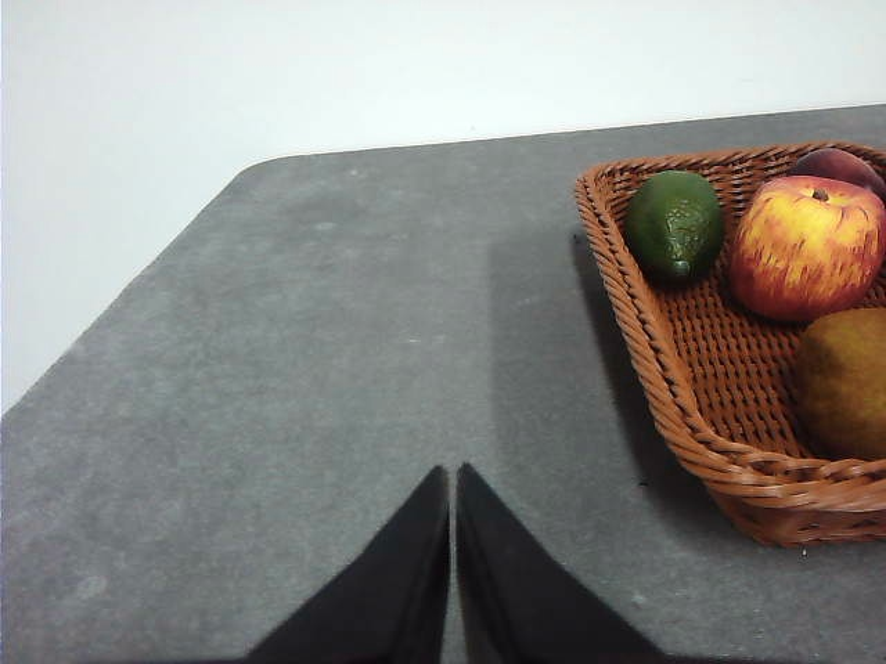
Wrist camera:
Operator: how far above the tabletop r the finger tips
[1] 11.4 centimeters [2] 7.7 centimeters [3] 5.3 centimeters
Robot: 1
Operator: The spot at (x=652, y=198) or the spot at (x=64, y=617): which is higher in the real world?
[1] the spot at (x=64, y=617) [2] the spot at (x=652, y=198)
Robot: 2
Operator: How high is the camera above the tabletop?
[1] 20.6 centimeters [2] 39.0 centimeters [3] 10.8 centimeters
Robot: 1
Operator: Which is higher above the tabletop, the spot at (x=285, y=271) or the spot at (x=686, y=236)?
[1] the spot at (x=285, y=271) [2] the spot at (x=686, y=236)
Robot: 2
